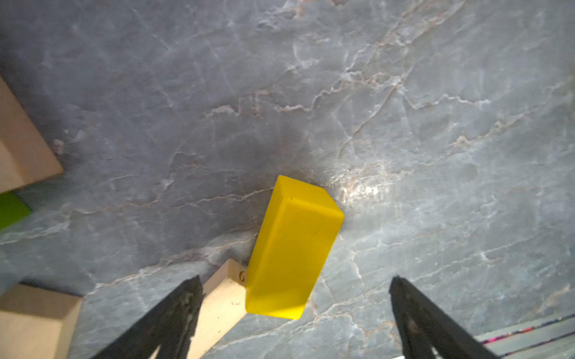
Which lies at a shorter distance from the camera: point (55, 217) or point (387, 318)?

Point (55, 217)

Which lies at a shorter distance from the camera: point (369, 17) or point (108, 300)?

Point (369, 17)

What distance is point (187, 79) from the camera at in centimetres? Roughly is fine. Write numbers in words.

Nine centimetres

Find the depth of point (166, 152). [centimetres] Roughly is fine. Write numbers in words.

Ten centimetres

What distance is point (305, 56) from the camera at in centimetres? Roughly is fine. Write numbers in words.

Nine centimetres

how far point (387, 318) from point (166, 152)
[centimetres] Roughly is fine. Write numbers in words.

Nineteen centimetres

